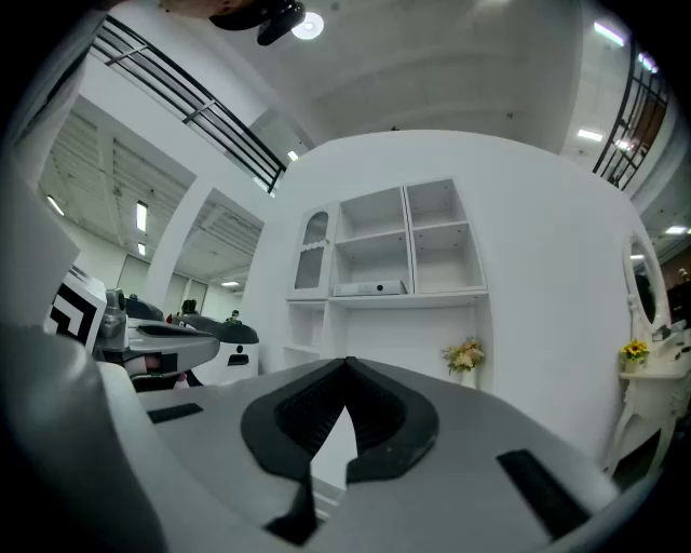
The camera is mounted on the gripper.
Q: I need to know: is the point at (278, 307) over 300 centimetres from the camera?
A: no
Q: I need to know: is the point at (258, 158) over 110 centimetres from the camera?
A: yes
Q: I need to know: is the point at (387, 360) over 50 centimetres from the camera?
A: yes
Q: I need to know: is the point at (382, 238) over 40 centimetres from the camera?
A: yes
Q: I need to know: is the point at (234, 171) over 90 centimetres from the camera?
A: yes
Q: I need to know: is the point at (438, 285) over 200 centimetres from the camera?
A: no
